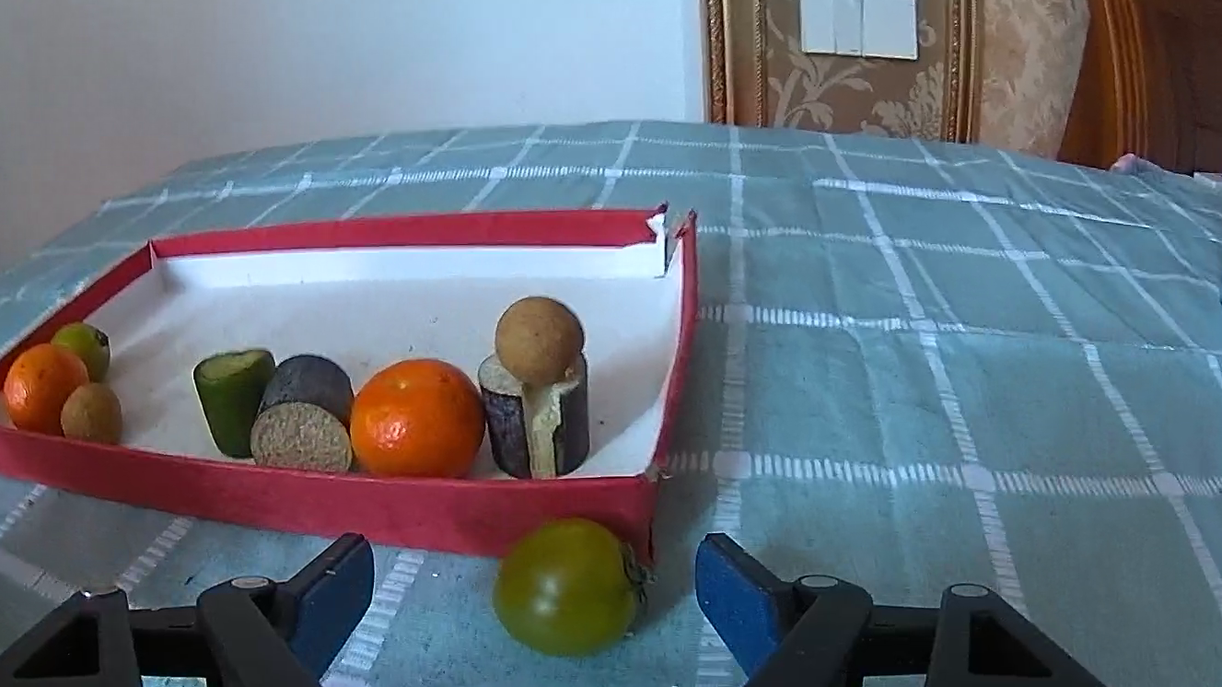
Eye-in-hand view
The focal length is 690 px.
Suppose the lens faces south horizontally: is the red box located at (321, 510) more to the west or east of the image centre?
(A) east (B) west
(A)
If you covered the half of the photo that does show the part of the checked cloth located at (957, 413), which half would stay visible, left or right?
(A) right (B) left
(B)
